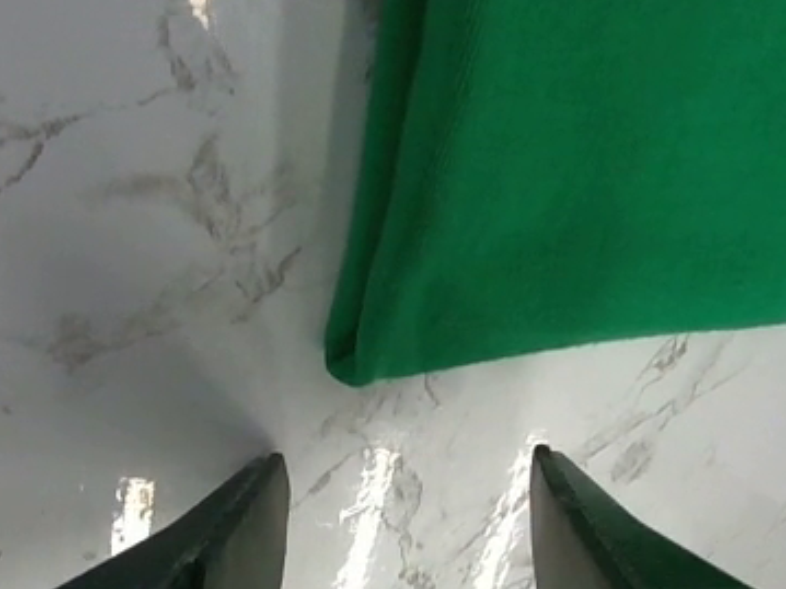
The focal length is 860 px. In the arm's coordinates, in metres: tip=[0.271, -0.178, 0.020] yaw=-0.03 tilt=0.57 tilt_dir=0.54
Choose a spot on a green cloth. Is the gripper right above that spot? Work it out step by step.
Green cloth: pixel (738, 82)
Going straight down, the gripper lands at: (371, 437)
Error right in the picture ≈ 0.058 m
Error up in the picture ≈ 0.061 m
Picture right, in the arm's axes = (cos(yaw), sin(yaw)) = (cos(-0.03), sin(-0.03)) = (1.000, -0.030)
Picture up, in the arm's axes = (-sin(yaw), cos(yaw)) = (0.030, 1.000)
Move = error right × picture right + error up × picture up = 0.058 × (1.000, -0.030) + 0.061 × (0.030, 1.000) = (0.060, 0.059) m
Goal = tip + move = (0.271, -0.178) + (0.060, 0.059) = (0.331, -0.119) m
Distance to move = √(0.060² + 0.059²) = 0.084 m
Lined up (within 0.02 m)? 0.084 ≥ 0.02, so no
